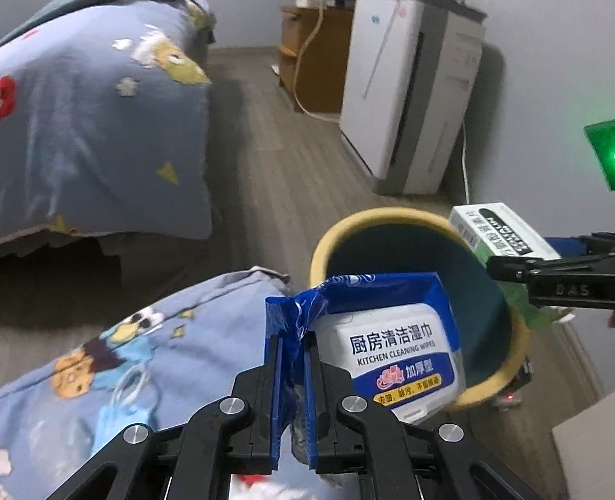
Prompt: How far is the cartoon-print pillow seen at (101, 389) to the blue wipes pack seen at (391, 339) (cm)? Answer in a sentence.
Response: The distance separating the cartoon-print pillow seen at (101, 389) and the blue wipes pack seen at (391, 339) is roughly 26.0 centimeters.

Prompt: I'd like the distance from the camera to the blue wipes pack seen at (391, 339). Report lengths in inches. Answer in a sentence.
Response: Relative to the camera, the blue wipes pack seen at (391, 339) sits at a depth of 5.8 inches.

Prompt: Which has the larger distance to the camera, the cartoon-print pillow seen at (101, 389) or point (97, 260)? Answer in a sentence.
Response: In this photo, of the cartoon-print pillow seen at (101, 389) and point (97, 260), the more distant one is point (97, 260).

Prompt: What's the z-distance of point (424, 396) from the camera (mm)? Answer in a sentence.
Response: The distance between the lens and point (424, 396) is 140 millimeters.

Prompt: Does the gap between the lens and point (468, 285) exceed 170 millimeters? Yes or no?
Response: Yes.

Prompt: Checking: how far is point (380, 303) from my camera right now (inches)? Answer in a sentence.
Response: The estimated depth of point (380, 303) from the camera is 6.2 inches.

